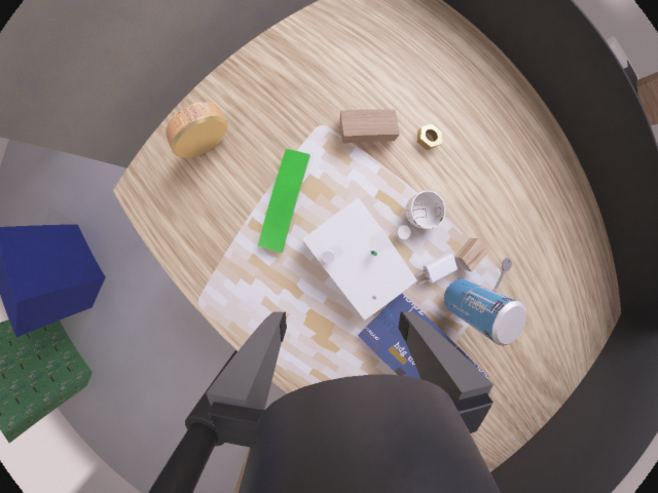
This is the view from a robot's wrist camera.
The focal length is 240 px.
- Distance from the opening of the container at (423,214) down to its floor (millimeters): 23
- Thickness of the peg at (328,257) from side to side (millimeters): 14
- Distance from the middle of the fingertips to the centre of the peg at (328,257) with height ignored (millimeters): 22
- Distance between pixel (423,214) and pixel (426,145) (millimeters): 100
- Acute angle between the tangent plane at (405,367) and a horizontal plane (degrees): 24
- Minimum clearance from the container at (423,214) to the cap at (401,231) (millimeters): 8
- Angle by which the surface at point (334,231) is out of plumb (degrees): 90
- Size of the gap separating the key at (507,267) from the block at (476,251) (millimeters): 54
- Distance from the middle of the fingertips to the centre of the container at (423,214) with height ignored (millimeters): 146
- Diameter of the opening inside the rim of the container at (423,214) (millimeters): 48
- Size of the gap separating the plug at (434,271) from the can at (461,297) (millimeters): 17
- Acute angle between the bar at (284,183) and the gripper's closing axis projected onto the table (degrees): 75
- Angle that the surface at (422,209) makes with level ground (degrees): 0
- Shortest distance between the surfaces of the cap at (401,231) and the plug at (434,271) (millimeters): 47
